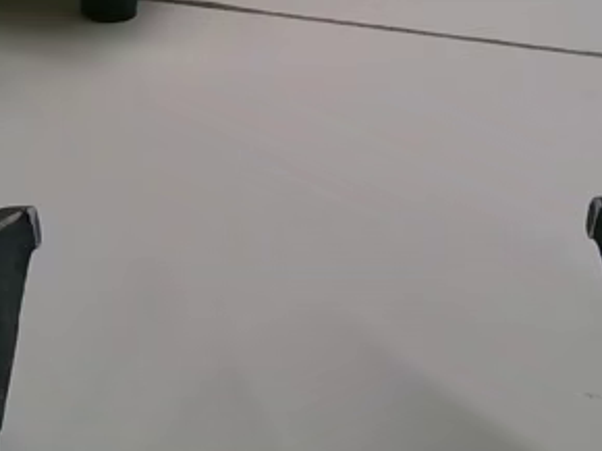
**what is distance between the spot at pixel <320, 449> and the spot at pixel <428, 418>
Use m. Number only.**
0.017

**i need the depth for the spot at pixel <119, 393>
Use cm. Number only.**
12.8

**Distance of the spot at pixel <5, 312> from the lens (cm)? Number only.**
9.0

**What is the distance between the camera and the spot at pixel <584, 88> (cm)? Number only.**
22.0

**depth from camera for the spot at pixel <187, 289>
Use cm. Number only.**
14.8

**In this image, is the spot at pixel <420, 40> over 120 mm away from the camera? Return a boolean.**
true

